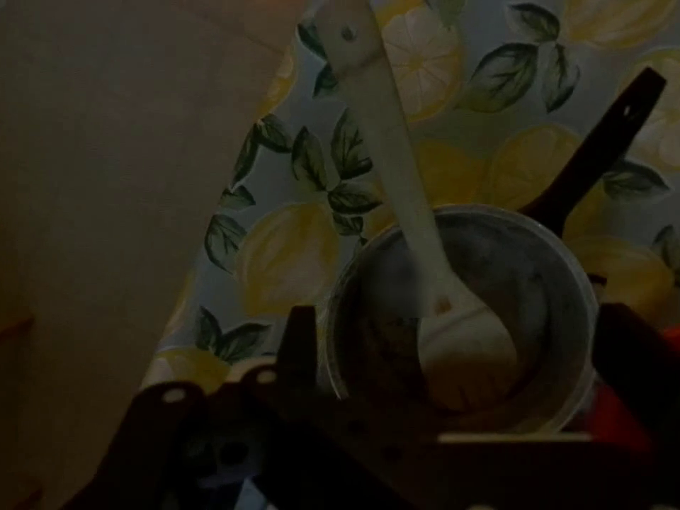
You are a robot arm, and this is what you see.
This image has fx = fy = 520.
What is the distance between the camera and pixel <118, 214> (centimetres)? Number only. 119.7
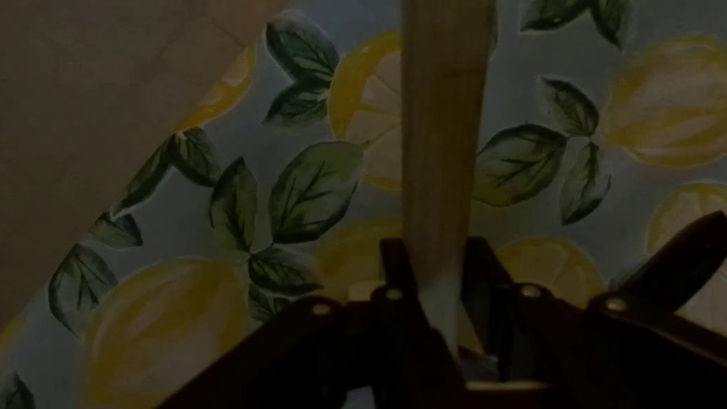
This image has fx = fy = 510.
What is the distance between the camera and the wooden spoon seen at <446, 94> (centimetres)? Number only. 12.7
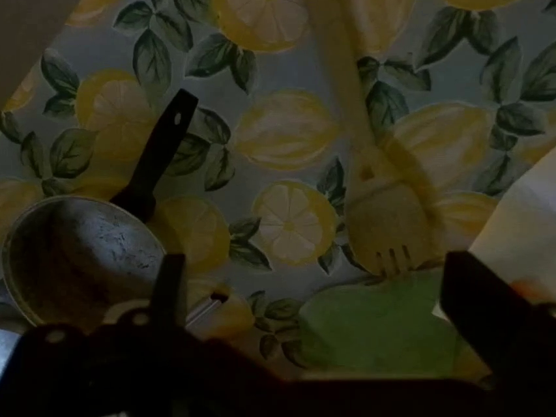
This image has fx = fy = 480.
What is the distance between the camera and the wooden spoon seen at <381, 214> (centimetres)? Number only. 40.6
